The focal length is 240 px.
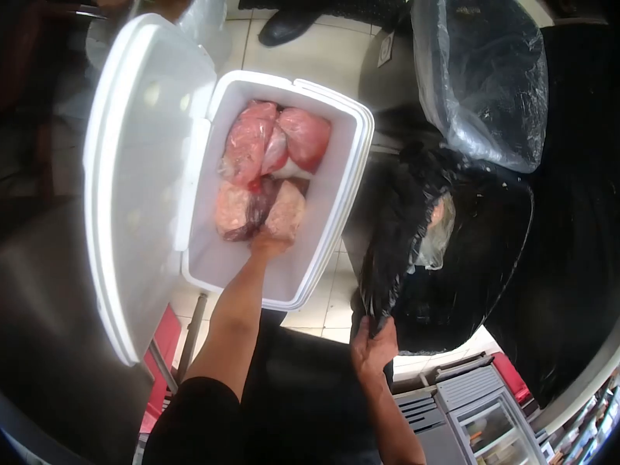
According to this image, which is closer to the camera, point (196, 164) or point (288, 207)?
point (196, 164)

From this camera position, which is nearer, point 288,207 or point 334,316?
point 288,207

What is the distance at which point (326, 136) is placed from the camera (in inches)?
21.43

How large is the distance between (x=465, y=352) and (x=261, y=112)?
173.1 cm

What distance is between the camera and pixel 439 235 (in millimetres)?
587

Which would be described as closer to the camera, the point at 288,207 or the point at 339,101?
the point at 339,101

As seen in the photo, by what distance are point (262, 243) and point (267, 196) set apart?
7.22 inches

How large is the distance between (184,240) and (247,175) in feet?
0.726

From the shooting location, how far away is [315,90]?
0.349 metres

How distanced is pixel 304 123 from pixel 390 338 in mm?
483

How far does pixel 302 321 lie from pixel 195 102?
2.862ft

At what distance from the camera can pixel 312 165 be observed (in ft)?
1.946

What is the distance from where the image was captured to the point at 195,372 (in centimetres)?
22.0

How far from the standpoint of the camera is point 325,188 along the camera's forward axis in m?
0.631

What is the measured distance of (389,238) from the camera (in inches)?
14.50

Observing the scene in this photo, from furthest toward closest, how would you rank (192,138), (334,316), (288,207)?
(334,316) > (288,207) > (192,138)

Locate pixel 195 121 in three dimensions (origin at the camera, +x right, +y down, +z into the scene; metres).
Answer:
(-0.178, -0.172, 0.311)

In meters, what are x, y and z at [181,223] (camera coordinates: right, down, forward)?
(-0.229, -0.015, 0.379)

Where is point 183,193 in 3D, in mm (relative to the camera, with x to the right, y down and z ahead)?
(-216, -66, 361)

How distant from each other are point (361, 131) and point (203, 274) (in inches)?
18.73

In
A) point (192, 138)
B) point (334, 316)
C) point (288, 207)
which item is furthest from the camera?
point (334, 316)

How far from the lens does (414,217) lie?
0.315 m

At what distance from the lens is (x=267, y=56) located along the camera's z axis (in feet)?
1.825
